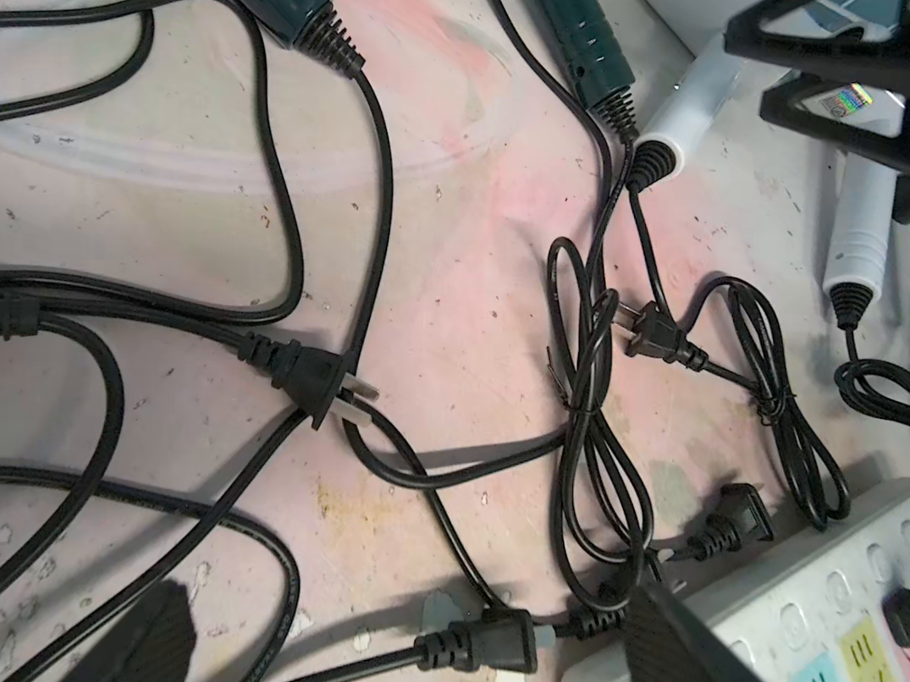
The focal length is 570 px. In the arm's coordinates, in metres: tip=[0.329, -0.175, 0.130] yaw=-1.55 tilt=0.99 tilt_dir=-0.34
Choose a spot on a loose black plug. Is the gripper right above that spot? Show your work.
Loose black plug: pixel (482, 642)
Where the gripper would land: (246, 564)
Gap right in the image ~ 0.079 m
Gap up in the image ~ -0.024 m
Image right, in the arm's axes = (cos(yaw), sin(yaw)) = (cos(-1.55), sin(-1.55)) = (0.021, -1.000)
Image up, in the arm's axes = (-sin(yaw), cos(yaw)) = (1.000, 0.021)
Move = gap right * image right + gap up * image up = 0.079 * (0.021, -1.000) + (-0.024) * (1.000, 0.021) = (-0.022, -0.080) m
New position = tip + move = (0.329, -0.175) + (-0.022, -0.080) = (0.307, -0.255) m
Length of the move = sqrt((-0.022)**2 + (-0.080)**2) = 0.083 m
Lined up (within 0.02 m)? 0.083 >= 0.02, so no
